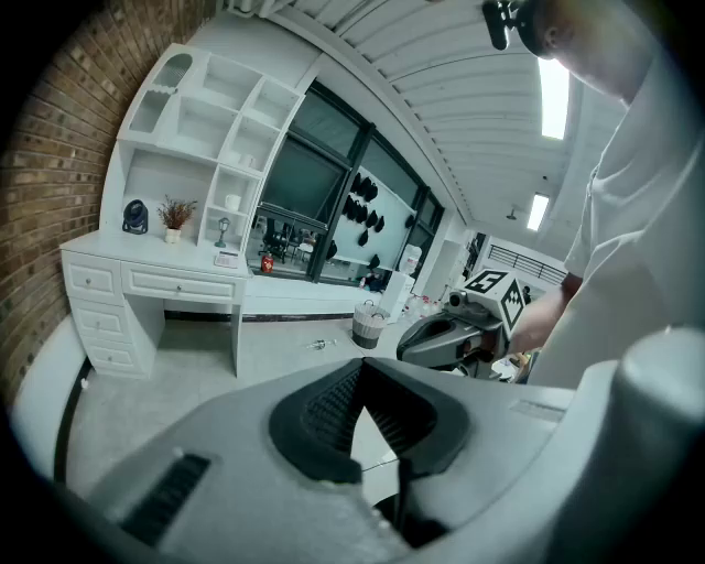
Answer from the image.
Using depth, how far is the spot at pixel <430, 149> from the spot at pixel <463, 138>?
approximately 0.52 m
Work out how far the spot at pixel <281, 266> is from the camera's viewpoint.
approximately 1.94 m
So how far away from us is the spot at pixel <422, 247> in this picture?
approximately 3.57 m
Work out how far the spot at pixel <486, 286> is from the camera's viewpoint.
approximately 0.19 m
Distance from camera: which is greater, the spot at pixel <463, 138> or the spot at pixel <430, 149>?
the spot at pixel <430, 149>
distance camera the spot at pixel <260, 231>
approximately 1.65 m
Range to the spot at pixel <422, 333>?
approximately 0.22 m
